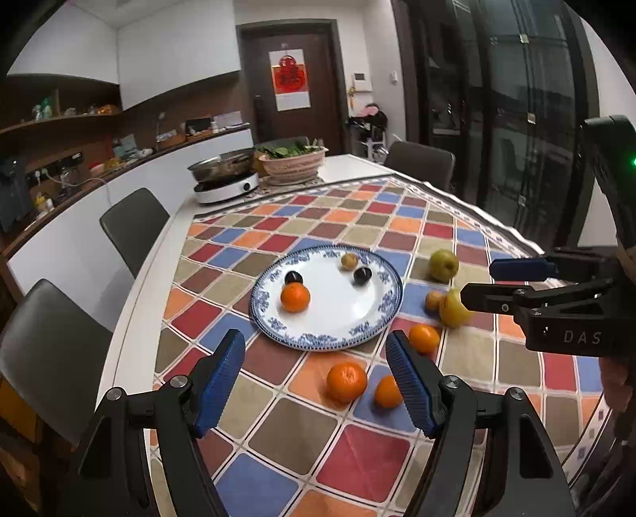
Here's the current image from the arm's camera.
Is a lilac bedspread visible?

no

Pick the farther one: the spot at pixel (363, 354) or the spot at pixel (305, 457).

the spot at pixel (363, 354)

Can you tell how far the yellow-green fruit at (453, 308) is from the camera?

25.4 centimeters

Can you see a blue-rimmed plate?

yes

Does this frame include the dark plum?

yes

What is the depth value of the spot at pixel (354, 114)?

205.6 centimeters

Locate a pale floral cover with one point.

no pale floral cover in view

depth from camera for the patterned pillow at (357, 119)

patterned pillow not visible

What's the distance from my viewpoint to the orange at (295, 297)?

31.8 centimeters

